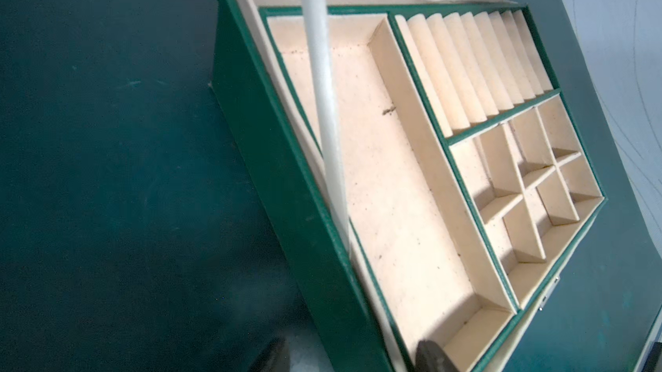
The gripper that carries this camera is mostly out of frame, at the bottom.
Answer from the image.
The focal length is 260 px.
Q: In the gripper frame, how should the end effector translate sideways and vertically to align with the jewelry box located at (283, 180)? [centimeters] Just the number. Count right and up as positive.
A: (-2.7, 5.1)
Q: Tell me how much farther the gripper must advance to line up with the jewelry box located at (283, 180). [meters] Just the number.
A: 0.030
